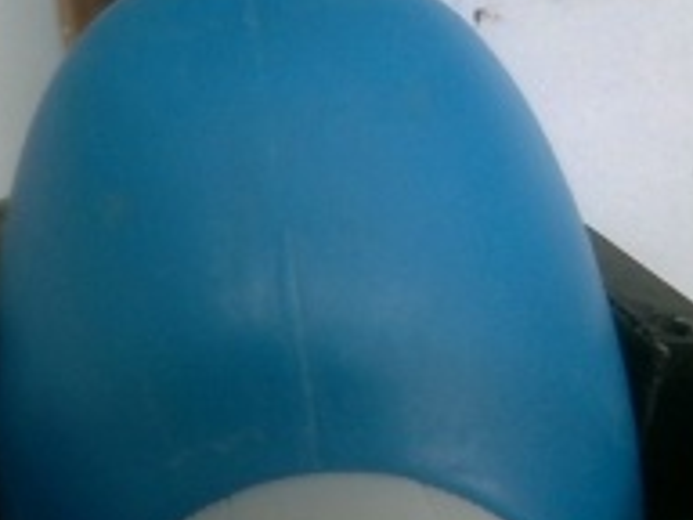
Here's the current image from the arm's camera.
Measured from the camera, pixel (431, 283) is 2.8 inches away.
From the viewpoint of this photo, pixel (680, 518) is 3.5 inches away.
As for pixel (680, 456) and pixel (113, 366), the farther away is pixel (680, 456).
